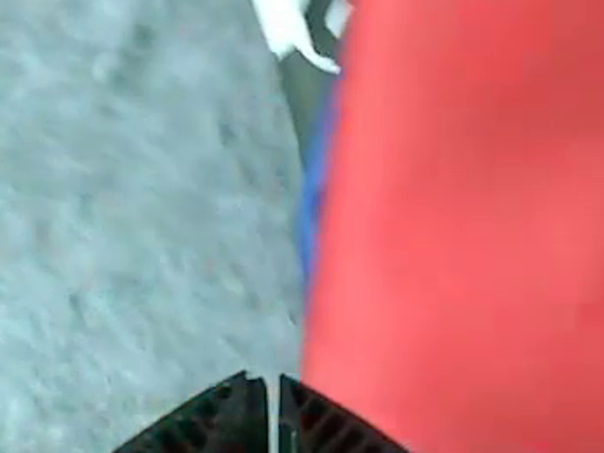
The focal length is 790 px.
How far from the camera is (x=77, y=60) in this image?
22.9cm

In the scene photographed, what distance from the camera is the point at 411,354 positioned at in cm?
19.3

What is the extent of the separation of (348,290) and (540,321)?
0.156 ft

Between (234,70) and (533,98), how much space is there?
8.8 cm

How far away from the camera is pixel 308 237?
0.211m

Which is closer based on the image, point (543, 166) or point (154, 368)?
point (543, 166)

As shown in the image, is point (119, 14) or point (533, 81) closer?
point (533, 81)

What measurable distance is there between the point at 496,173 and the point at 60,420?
16.2cm

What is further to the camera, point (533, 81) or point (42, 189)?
point (42, 189)

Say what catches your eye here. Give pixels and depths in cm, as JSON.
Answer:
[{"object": "red shirt", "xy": [589, 166], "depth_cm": 18.3}]

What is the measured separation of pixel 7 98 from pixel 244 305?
91mm

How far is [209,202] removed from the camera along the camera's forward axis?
23.7cm

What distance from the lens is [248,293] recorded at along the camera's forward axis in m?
0.243

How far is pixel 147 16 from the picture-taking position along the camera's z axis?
0.742 feet

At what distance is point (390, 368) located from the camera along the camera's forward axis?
19.4cm

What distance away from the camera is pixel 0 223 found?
24.0 centimetres

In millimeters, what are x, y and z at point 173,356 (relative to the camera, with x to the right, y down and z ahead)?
(-41, 41, 248)

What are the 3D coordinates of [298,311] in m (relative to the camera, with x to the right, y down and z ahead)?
(-0.001, 0.026, 0.243)
